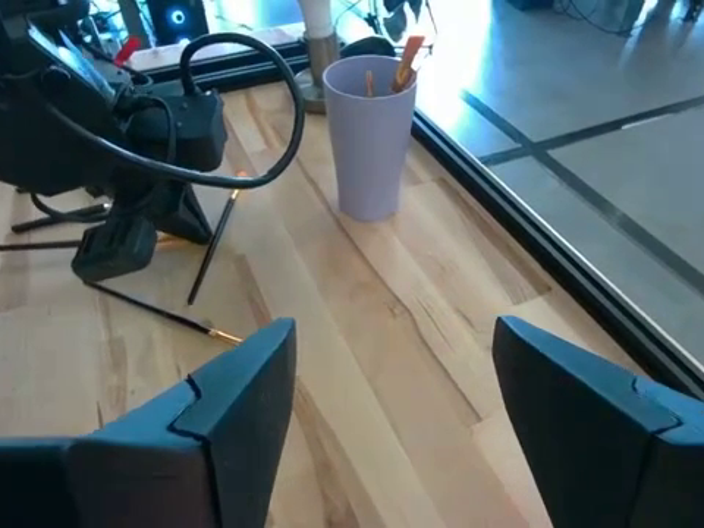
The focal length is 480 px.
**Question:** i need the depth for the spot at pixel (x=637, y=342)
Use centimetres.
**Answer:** 34.1 cm

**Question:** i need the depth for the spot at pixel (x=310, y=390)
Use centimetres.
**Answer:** 33.4 cm

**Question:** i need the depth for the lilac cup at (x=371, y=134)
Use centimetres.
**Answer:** 37.7 cm

